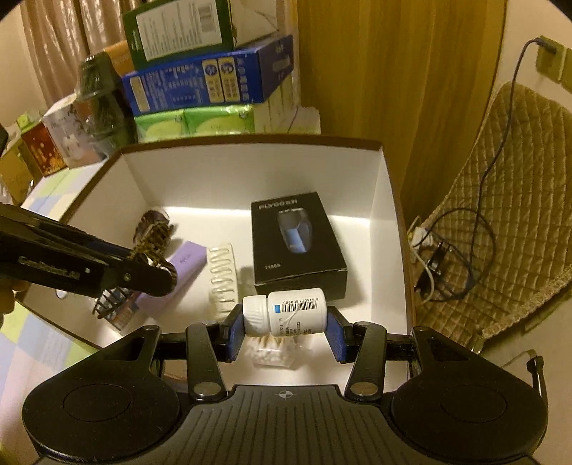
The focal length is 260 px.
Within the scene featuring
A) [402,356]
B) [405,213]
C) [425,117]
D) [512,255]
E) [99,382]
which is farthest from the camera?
[405,213]

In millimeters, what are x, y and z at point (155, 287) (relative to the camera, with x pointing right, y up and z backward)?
(-91, -27, -172)

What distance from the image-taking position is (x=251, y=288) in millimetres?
288

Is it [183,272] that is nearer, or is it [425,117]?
[183,272]

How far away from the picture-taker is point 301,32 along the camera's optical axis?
429mm

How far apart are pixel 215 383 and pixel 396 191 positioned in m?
0.204

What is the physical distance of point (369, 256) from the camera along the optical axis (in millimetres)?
301

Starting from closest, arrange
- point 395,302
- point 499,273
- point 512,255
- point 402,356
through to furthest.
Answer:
point 402,356, point 395,302, point 512,255, point 499,273

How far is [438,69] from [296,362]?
664 mm

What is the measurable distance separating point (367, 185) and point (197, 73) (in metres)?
0.314

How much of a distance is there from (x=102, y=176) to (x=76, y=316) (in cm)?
17.8

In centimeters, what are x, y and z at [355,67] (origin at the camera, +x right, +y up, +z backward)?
(15.8, 39.9, -48.2)

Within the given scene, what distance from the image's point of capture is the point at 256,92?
358 millimetres

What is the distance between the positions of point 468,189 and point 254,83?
54.4 centimetres

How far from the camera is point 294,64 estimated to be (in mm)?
483

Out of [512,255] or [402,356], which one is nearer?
[402,356]

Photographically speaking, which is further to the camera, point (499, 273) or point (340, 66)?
point (340, 66)

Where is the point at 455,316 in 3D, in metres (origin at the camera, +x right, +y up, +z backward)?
(0.426, -0.171, -0.556)

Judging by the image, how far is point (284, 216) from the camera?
0.916 feet

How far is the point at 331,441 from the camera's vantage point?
0.041 metres

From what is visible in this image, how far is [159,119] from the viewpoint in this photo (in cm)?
41.9

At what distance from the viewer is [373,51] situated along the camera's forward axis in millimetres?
443

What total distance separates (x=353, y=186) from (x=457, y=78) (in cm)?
50.3
